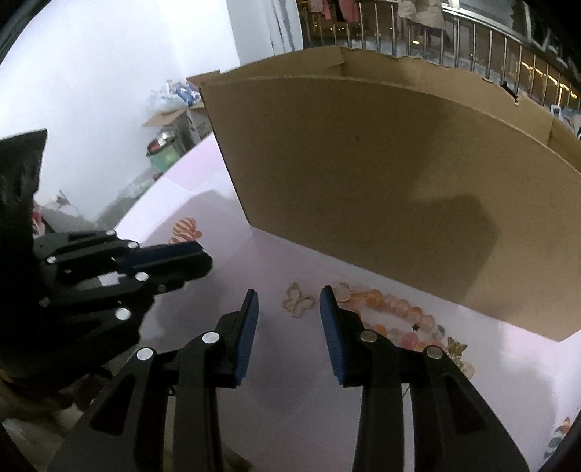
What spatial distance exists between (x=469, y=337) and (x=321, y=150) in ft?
0.47

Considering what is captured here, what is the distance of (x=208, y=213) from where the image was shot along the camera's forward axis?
20.2 cm

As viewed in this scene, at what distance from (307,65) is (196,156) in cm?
19.7

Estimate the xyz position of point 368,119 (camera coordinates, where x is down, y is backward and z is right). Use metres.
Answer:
(-0.040, -0.066, 0.027)

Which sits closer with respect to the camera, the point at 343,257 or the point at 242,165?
the point at 242,165

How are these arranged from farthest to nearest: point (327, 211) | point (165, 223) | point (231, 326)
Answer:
point (165, 223) > point (327, 211) > point (231, 326)

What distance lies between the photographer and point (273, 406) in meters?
0.10

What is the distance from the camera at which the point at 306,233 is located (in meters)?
0.15

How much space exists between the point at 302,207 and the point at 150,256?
0.10 m

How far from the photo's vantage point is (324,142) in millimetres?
84

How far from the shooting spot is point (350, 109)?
67 millimetres

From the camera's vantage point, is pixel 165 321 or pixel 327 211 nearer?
pixel 327 211

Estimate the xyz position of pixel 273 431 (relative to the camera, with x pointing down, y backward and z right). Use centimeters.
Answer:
(10.7, -8.9, -0.9)

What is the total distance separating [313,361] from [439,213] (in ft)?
0.33

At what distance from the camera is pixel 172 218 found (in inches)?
8.19

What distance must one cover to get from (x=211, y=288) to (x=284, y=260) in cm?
5.7

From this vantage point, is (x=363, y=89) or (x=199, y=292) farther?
(x=199, y=292)

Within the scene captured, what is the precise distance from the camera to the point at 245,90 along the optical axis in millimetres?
80

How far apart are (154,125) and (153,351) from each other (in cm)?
129.7

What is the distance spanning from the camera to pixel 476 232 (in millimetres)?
73

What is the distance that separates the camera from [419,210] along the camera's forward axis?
0.277ft

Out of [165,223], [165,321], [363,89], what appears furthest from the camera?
[165,223]

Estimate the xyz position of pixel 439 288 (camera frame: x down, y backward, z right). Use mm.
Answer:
(32, -115, 93)
